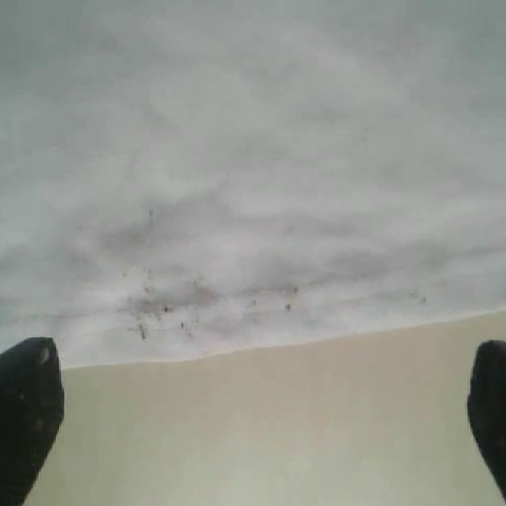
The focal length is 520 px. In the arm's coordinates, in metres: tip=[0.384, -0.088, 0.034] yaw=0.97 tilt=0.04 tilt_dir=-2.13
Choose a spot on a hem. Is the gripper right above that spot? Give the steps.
Hem: pixel (278, 343)
Spot straight below the gripper: (269, 281)
Gap right in the image ≈ 0.004 m
Gap up in the image ≈ -0.022 m
Image right, in the arm's axes = (cos(yaw), sin(yaw)) = (cos(0.97), sin(0.97)) = (0.565, 0.825)
Image up, in the arm's axes = (-sin(yaw), cos(yaw)) = (-0.825, 0.565)
Move = gap right · image right + gap up · image up = 0.004 · (0.565, 0.825) + (-0.022) · (-0.825, 0.565) = (0.020, -0.009) m
Goal = tip + move = (0.384, -0.088) + (0.020, -0.009) = (0.404, -0.097) m
Length of the move = √(0.020² + (-0.009)²) = 0.022 m
Lined up (within 0.02 m)? 0.022 ≥ 0.02, so no
